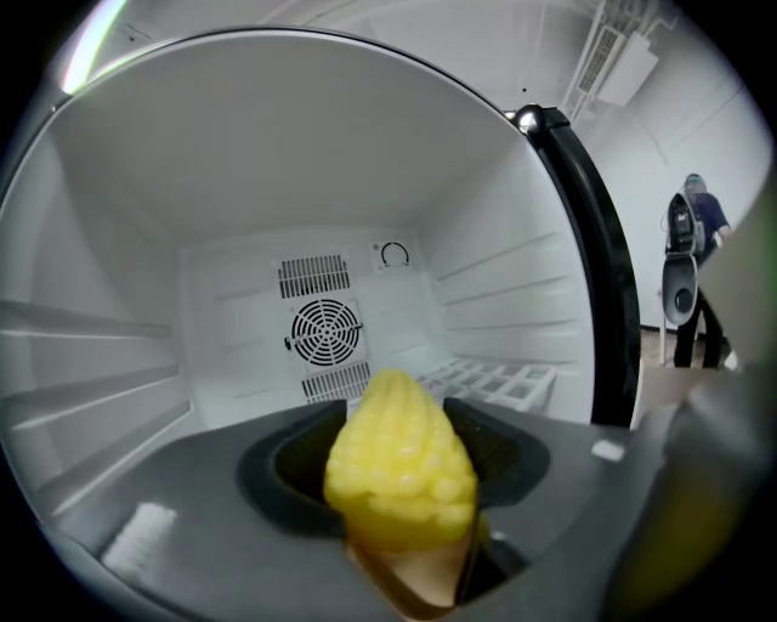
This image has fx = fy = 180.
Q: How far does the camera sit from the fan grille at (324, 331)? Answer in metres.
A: Maybe 0.221 m.
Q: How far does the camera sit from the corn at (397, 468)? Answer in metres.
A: Maybe 0.067 m.
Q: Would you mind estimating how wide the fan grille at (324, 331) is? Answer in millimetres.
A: About 85 mm.
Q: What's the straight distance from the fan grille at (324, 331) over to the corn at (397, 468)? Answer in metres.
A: Estimated: 0.183 m.
